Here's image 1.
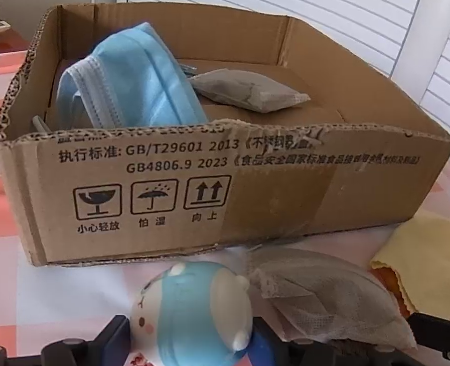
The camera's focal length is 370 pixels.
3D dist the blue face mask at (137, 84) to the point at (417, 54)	389 millimetres
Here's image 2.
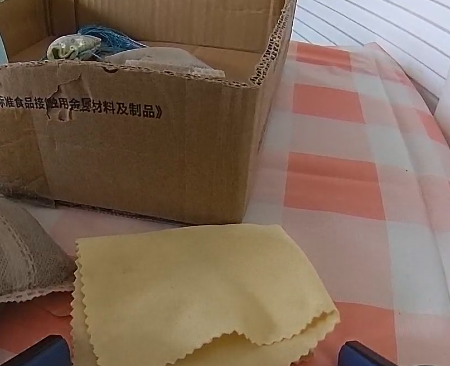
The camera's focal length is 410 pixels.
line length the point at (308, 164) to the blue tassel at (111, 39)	239 millimetres
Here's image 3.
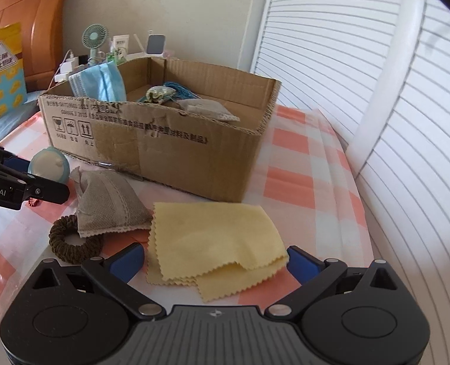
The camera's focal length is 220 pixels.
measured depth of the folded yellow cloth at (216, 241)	156 millimetres
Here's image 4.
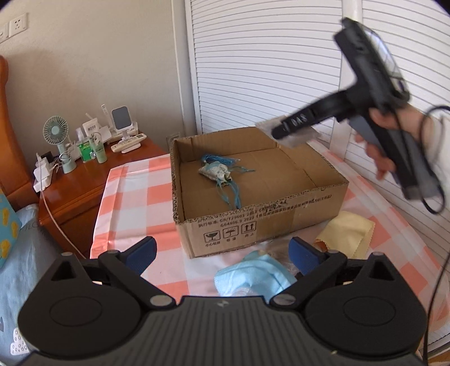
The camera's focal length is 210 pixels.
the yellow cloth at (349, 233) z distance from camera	278 millimetres
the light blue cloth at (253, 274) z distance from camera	182 millimetres
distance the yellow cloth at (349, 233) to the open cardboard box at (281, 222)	119 millimetres
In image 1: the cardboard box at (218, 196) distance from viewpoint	172 millimetres
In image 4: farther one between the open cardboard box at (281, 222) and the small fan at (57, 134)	the small fan
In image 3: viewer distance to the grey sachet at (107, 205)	141 millimetres
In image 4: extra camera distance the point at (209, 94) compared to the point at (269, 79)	291 millimetres
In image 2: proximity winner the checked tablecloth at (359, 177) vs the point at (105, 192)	the point at (105, 192)
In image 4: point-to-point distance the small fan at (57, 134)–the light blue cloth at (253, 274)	755 millimetres
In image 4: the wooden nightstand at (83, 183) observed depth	550 millimetres
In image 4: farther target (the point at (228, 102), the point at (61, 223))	the point at (228, 102)
